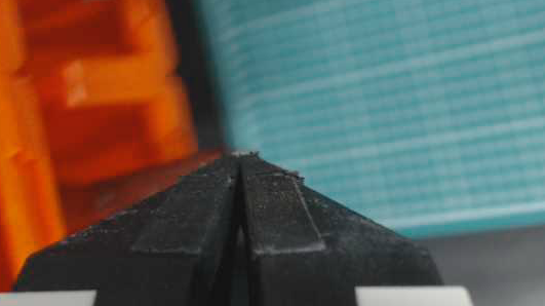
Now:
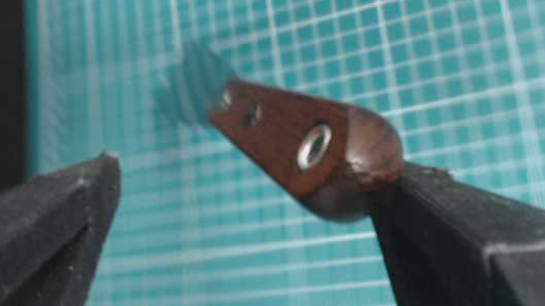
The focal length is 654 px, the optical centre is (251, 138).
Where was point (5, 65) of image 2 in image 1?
out of view
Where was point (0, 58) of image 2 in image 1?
out of view
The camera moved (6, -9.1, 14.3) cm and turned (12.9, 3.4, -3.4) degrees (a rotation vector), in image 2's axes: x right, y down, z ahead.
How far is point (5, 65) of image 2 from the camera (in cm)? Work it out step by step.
Match in image 1: out of view, so can't triangulate
Depth ≈ 35.6 cm
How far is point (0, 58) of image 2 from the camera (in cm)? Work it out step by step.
Match in image 1: out of view, so can't triangulate
Depth ≈ 35.8 cm
